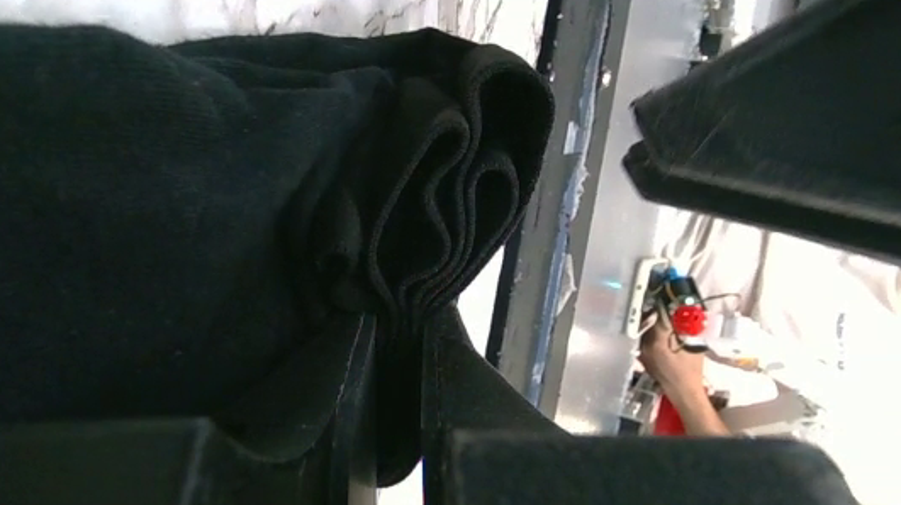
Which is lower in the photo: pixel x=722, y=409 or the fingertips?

In the photo, pixel x=722, y=409 appears lower than the fingertips.

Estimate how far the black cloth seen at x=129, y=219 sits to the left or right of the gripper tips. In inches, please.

Best guess: 1.3 in left.

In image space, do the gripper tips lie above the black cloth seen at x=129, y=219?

No.

